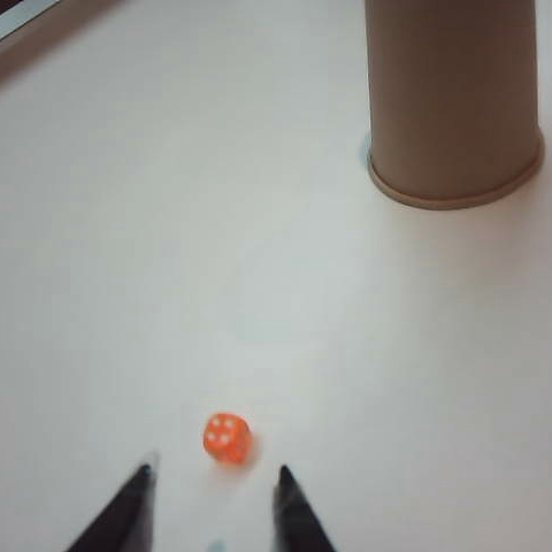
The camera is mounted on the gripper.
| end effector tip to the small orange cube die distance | 6.8 cm |
